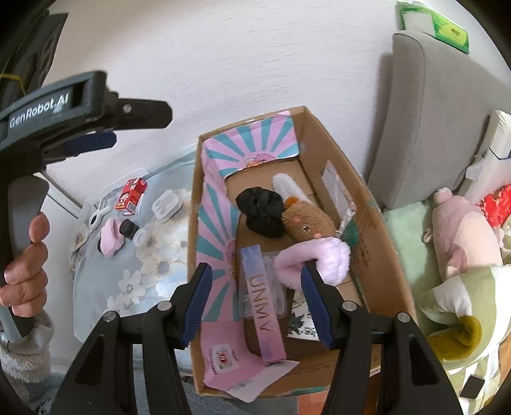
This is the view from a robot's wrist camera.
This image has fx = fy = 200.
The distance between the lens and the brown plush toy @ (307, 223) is 21.1 centimetres.
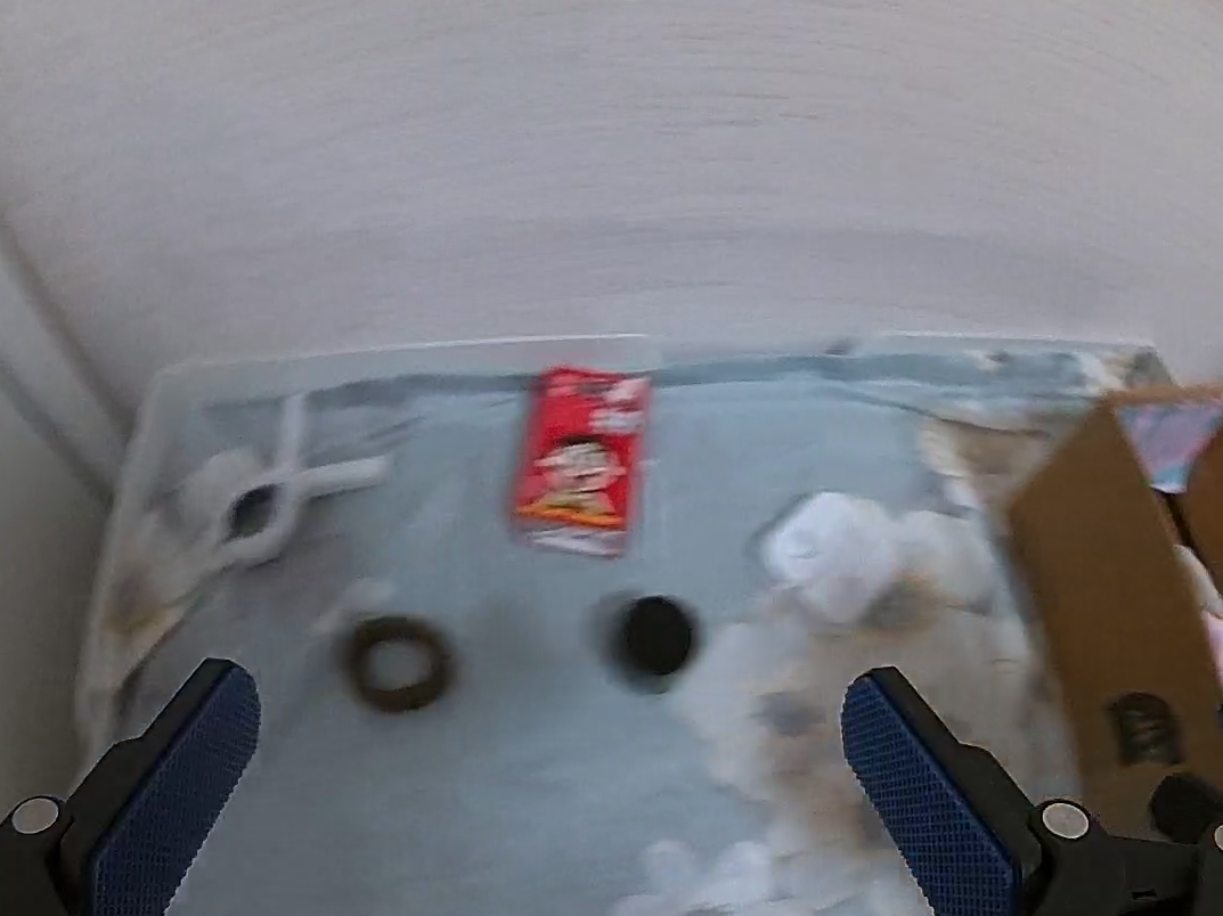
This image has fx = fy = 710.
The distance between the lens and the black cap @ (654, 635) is 29.2 centimetres.
